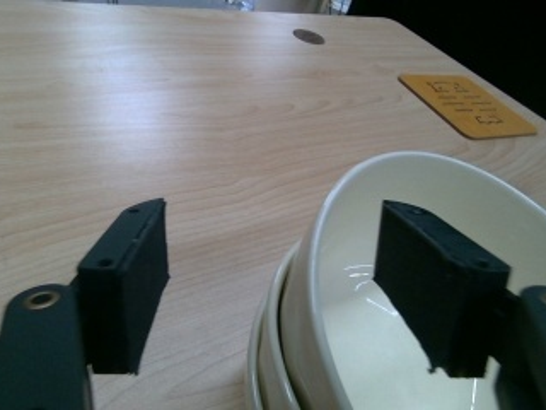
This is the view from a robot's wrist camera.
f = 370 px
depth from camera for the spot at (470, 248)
About 78mm
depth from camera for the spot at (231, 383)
About 187mm
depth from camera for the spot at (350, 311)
About 191mm
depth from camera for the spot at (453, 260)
About 74mm
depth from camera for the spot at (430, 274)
About 81mm
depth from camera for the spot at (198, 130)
About 321mm
